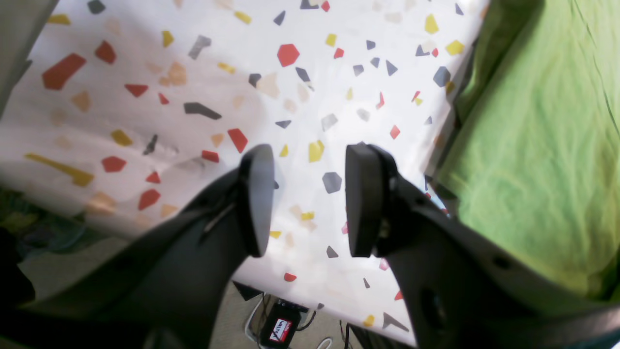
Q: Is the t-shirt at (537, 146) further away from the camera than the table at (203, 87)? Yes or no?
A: yes
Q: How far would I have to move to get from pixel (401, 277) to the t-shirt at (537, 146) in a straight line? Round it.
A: 21 cm
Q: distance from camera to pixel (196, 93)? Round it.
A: 15 cm
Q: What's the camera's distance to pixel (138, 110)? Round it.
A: 14 cm
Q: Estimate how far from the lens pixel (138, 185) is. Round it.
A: 14 cm
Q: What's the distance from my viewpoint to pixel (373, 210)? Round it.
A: 9 cm
